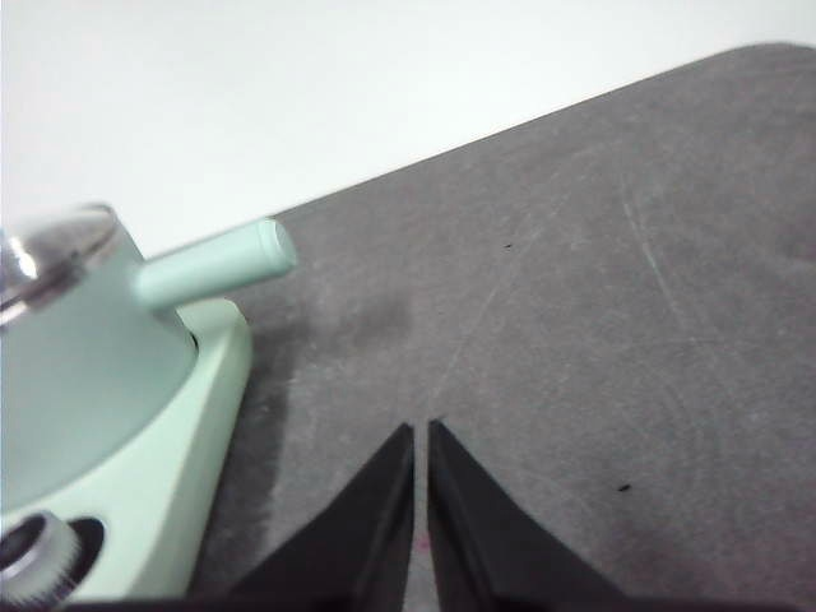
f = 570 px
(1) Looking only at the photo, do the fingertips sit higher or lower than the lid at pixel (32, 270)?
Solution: lower
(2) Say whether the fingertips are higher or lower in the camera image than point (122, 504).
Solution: higher
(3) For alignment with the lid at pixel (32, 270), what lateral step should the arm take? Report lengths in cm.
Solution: left by 17.9
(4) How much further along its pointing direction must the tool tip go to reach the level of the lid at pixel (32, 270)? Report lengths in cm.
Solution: 15.0
